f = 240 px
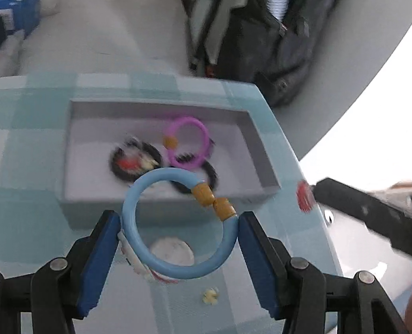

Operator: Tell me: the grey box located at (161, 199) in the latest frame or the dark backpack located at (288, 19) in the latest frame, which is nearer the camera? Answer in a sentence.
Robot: Looking at the grey box located at (161, 199) in the latest frame and the dark backpack located at (288, 19) in the latest frame, the camera sits closer to the grey box.
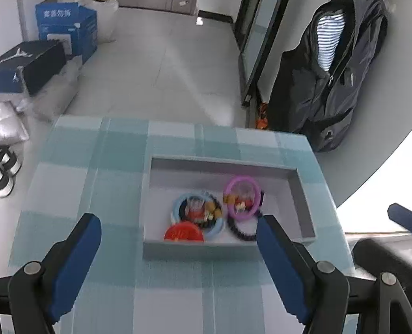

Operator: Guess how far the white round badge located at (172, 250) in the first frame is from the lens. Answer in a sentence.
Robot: The white round badge located at (172, 250) in the first frame is at a depth of 8.1 in.
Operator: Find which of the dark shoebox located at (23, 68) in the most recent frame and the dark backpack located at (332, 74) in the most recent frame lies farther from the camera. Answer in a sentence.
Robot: Comparing the dark backpack located at (332, 74) in the most recent frame and the dark shoebox located at (23, 68) in the most recent frame, the more distant object is the dark shoebox.
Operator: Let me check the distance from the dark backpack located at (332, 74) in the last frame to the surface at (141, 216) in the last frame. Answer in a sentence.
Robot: Taking depth into account, the dark backpack located at (332, 74) in the last frame and the surface at (141, 216) in the last frame are 18.5 in apart.
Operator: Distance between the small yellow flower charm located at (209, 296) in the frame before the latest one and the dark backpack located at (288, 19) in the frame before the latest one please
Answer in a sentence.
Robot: The small yellow flower charm located at (209, 296) in the frame before the latest one and the dark backpack located at (288, 19) in the frame before the latest one sit about 19.1 in from each other.
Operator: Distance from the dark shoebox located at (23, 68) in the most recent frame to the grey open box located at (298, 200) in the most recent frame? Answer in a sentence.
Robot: The estimated distance from the dark shoebox located at (23, 68) in the most recent frame to the grey open box located at (298, 200) in the most recent frame is 36.3 in.
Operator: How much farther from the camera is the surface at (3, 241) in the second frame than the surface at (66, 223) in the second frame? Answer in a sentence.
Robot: The front-to-back separation from the surface at (66, 223) in the second frame back to the surface at (3, 241) in the second frame is 11.1 in.
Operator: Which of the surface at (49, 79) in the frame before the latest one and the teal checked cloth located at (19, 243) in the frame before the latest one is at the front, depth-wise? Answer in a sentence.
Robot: Depth-wise, of the surface at (49, 79) in the frame before the latest one and the teal checked cloth located at (19, 243) in the frame before the latest one, the nearer is the teal checked cloth located at (19, 243) in the frame before the latest one.
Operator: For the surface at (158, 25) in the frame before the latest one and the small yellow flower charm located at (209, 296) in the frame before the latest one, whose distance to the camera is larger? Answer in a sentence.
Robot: Of the pair the surface at (158, 25) in the frame before the latest one and the small yellow flower charm located at (209, 296) in the frame before the latest one, the one farther out is the surface at (158, 25) in the frame before the latest one.
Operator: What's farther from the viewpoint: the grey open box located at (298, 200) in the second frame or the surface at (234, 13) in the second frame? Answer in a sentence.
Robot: Between the grey open box located at (298, 200) in the second frame and the surface at (234, 13) in the second frame, the greater distance from the camera belongs to the surface at (234, 13) in the second frame.
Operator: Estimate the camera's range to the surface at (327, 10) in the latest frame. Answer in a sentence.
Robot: From the lens, the surface at (327, 10) in the latest frame is about 14.7 in away.
